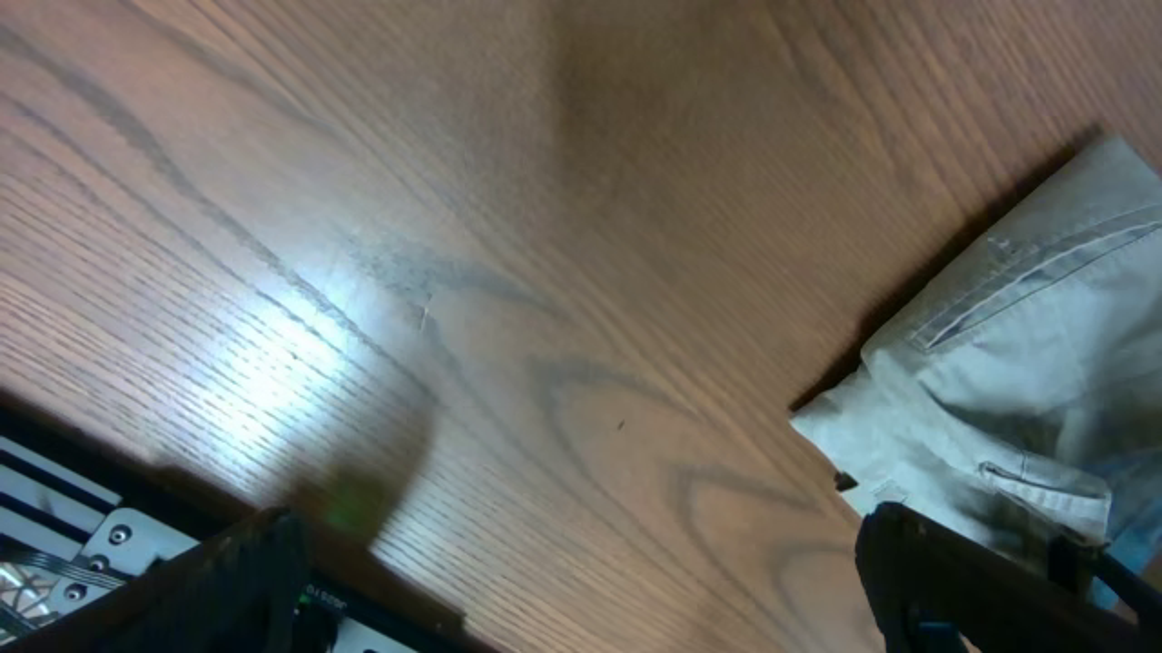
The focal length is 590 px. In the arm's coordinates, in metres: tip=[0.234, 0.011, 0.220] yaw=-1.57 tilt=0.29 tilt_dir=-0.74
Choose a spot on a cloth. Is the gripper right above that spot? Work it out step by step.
Cloth: pixel (1023, 307)
Going straight down, the gripper lands at: (498, 286)
Offset right in the image ≈ 0.286 m
Offset up in the image ≈ -0.009 m
Image right, in the arm's axes = (cos(yaw), sin(yaw)) = (cos(-1.57), sin(-1.57)) = (0.001, -1.000)
Image up, in the arm's axes = (-sin(yaw), cos(yaw)) = (1.000, 0.001)
Move = offset right × image right + offset up × image up = 0.286 × (0.001, -1.000) + (-0.009) × (1.000, 0.001) = (-0.009, -0.286) m
Goal = tip + move = (0.234, 0.011) + (-0.009, -0.286) = (0.225, -0.275) m
Distance to move = √((-0.009)² + (-0.286)²) = 0.286 m
Lined up (within 0.02 m)? 0.286 ≥ 0.02, so no
